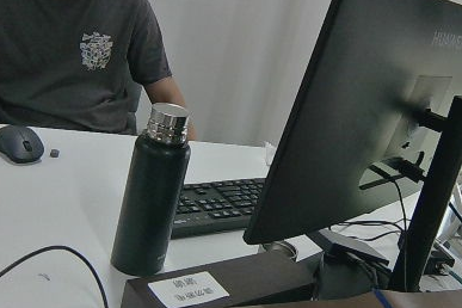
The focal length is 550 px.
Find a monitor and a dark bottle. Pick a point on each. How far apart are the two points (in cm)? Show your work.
Monitor: at (399, 49), depth ≈ 64.1 cm
Dark bottle: at (162, 151), depth ≈ 67.6 cm
Difference across the image ≈ 30.7 cm
Depth difference = 67.6 − 64.1 = 3.5 cm
Distance = √(difference across the image² + depth difference²) = √(30.7² + 3.5²) = 30.9 cm
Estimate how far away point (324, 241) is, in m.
0.827
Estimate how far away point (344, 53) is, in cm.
56.1
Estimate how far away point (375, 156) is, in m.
0.728
